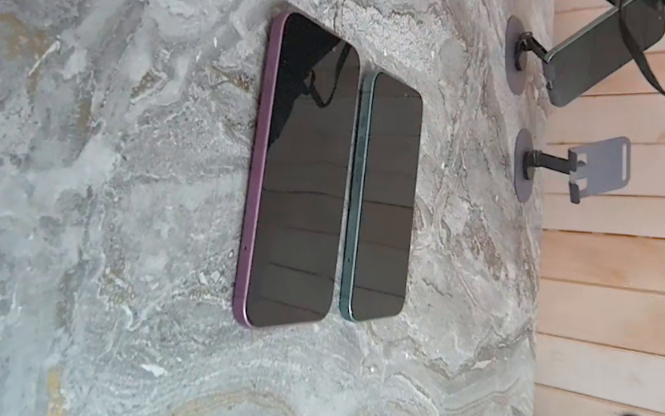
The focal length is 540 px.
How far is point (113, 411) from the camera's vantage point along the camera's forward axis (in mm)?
212

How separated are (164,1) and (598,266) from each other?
2.307ft

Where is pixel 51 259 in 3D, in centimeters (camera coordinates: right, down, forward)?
(-9.4, 1.5, 18.8)

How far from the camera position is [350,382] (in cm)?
34.6

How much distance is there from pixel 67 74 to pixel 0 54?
2.1 cm

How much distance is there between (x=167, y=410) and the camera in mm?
232

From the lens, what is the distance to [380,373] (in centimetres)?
37.6

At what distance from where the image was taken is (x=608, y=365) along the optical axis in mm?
730

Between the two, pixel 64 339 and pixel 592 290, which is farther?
pixel 592 290

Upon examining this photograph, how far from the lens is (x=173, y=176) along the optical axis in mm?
225

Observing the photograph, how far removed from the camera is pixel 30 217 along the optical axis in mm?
180

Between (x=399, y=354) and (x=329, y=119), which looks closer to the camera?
(x=329, y=119)

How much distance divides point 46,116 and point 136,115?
3.4 cm

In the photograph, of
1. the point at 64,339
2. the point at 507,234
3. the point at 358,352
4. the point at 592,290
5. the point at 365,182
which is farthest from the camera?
the point at 592,290

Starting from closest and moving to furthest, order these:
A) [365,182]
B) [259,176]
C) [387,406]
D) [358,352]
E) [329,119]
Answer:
[259,176]
[329,119]
[365,182]
[358,352]
[387,406]

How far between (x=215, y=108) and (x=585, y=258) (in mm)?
663

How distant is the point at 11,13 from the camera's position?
16.9 centimetres

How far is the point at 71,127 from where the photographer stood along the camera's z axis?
0.618 feet

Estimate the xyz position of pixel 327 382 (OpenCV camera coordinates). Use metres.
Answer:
(-0.002, 0.093, 0.325)

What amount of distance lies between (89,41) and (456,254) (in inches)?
14.08

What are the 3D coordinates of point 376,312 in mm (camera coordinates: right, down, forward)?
(29, 60, 351)

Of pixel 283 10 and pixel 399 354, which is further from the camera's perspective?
pixel 399 354

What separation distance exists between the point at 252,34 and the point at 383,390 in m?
0.244
